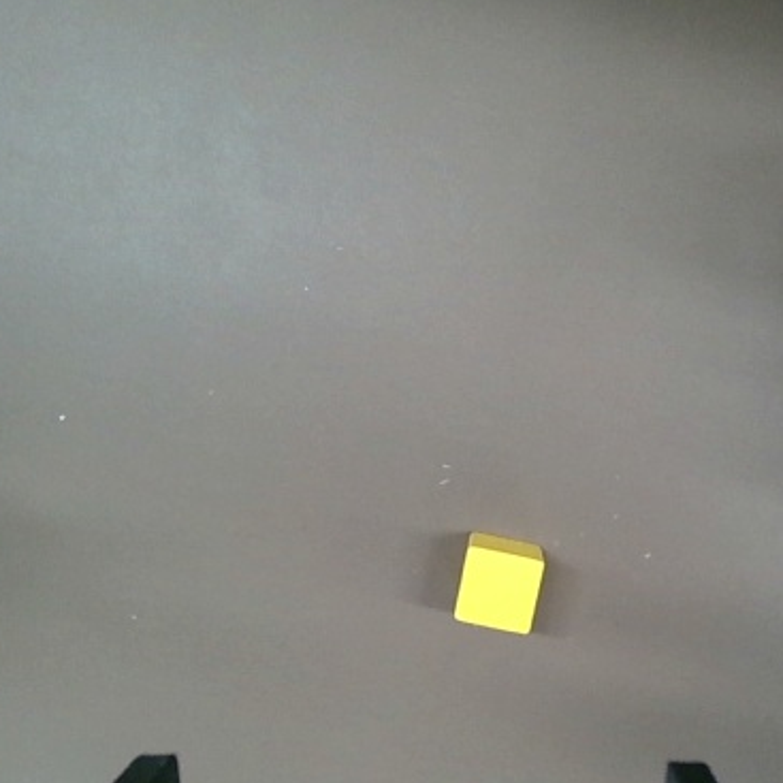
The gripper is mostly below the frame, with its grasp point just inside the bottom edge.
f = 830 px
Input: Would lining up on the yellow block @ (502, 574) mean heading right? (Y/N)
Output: Y.
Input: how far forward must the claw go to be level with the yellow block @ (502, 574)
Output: Close to 35.4 centimeters.
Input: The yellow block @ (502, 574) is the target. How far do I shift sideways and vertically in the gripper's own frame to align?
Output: Move 2.5 centimeters to the right and 4.1 centimeters down.
